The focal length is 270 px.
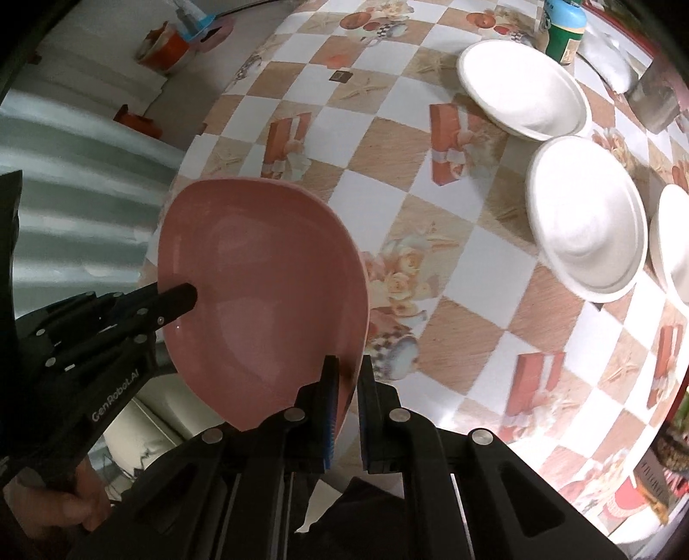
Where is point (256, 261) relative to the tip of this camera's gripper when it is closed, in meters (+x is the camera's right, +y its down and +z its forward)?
(-0.053, -0.056, 0.017)

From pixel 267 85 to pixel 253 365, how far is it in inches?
12.70

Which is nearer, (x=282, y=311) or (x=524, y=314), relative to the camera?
(x=282, y=311)

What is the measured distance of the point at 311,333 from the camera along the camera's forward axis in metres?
0.150

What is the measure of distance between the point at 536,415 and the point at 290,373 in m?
0.214

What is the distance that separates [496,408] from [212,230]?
0.839 ft

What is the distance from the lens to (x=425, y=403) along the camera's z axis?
207 millimetres

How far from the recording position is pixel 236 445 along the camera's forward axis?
0.066m

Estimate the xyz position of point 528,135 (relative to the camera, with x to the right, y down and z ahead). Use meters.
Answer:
(0.135, -0.119, 0.137)

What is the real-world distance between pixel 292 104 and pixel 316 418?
306 millimetres

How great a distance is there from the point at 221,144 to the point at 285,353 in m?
0.275

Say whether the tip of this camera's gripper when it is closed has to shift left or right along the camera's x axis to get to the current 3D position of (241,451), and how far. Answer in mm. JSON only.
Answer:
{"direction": "left", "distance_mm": 32}

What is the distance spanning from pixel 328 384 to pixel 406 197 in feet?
0.558

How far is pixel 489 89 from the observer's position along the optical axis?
0.175 metres

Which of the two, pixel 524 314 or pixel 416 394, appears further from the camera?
pixel 416 394

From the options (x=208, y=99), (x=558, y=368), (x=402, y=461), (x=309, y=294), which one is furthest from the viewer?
(x=208, y=99)

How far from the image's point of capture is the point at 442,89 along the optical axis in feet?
0.633

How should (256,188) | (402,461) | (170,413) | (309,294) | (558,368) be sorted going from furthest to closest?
(170,413), (558,368), (309,294), (256,188), (402,461)

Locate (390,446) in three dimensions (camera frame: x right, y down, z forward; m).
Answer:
(0.013, 0.045, 0.069)

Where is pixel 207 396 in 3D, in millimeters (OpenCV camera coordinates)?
(-98, 72, 158)

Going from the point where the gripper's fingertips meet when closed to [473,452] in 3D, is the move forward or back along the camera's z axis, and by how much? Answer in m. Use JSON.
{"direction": "back", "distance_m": 0.070}

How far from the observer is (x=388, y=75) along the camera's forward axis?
0.682ft

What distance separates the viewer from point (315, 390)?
0.096 metres

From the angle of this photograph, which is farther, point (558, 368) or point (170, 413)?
point (170, 413)

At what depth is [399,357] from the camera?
0.213 m

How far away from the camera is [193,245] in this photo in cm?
14.6

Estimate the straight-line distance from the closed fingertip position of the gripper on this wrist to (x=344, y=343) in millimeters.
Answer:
15
